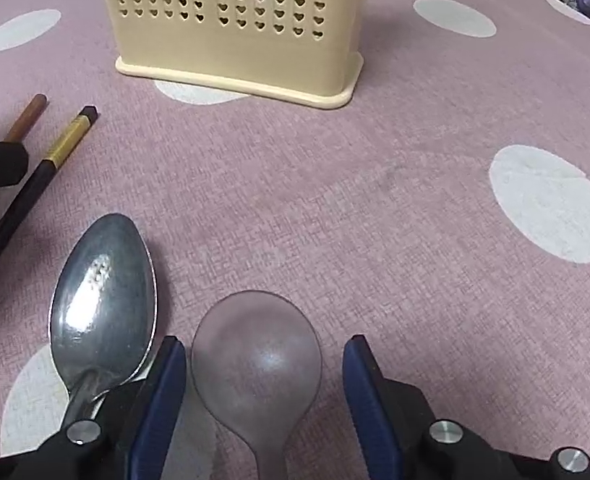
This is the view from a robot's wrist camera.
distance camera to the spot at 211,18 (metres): 0.187
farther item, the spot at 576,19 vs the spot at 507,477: spot at 576,19
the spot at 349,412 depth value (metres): 0.121
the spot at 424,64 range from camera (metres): 0.245
